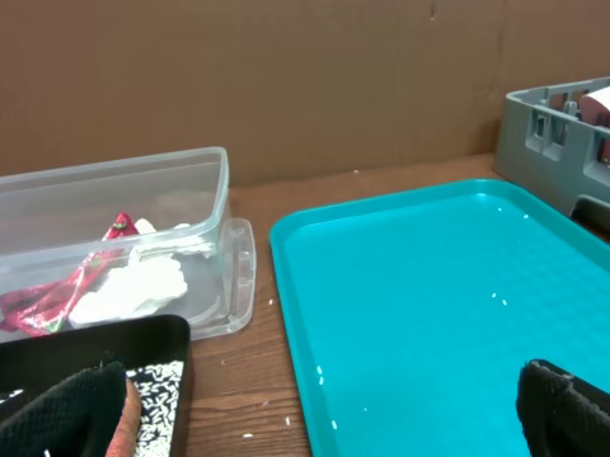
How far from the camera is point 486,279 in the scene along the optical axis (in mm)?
367

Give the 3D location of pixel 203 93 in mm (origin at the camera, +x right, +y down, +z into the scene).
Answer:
(-133, -179, 553)

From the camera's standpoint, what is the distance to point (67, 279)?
1.094 ft

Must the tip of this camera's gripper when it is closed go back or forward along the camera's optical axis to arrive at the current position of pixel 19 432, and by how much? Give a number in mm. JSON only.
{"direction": "back", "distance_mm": 29}

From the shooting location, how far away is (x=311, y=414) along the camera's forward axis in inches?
10.46

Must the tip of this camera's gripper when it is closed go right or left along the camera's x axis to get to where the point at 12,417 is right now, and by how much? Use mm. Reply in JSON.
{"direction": "left", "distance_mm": 49}

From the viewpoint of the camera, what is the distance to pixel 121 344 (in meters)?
0.318

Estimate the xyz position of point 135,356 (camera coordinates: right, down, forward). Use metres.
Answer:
(-0.131, 0.099, 0.323)

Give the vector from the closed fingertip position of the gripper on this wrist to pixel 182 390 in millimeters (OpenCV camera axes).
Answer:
(-83, 72, 176)

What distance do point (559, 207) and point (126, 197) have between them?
1.593ft

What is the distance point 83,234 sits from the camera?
0.474 metres

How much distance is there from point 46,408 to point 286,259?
1.183 feet

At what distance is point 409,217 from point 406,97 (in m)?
0.195

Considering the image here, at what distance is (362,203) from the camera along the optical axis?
49.5 cm

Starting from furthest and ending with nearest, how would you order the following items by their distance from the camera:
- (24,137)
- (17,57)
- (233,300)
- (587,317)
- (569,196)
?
(24,137)
(17,57)
(569,196)
(233,300)
(587,317)

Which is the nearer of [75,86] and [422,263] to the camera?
[422,263]

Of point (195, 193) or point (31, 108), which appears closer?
point (195, 193)

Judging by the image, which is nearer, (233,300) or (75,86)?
(233,300)

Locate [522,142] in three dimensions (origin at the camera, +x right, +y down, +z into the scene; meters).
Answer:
(0.274, -0.108, 0.505)

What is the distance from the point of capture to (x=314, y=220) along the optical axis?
0.490 meters

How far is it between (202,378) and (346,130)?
399 millimetres

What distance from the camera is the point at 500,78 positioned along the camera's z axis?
56.5 centimetres

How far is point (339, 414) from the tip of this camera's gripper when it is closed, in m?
0.198

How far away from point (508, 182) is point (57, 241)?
561mm

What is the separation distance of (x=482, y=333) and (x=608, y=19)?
1.664 ft

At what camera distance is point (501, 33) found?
1.756ft

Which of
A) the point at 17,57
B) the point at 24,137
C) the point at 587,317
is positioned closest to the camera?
the point at 587,317
